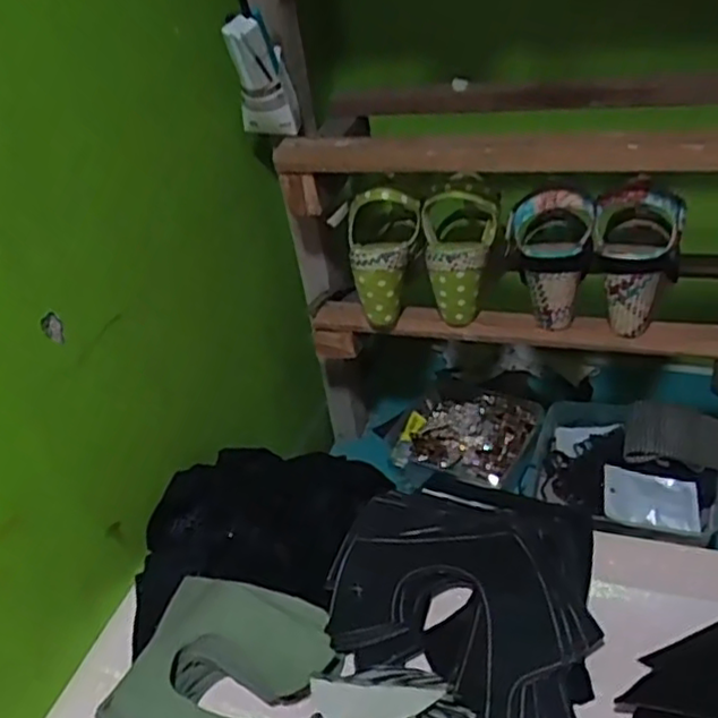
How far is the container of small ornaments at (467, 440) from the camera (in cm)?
93.8
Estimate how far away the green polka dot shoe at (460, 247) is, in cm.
77.4
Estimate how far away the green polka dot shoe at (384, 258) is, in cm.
80.9
